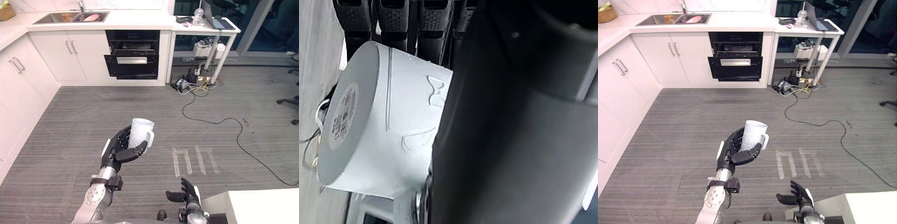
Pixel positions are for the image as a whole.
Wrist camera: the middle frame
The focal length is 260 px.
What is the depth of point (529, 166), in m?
0.05
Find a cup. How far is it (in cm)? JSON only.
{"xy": [378, 124], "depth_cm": 9.9}
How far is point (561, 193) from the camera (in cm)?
5.1
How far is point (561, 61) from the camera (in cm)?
4.2
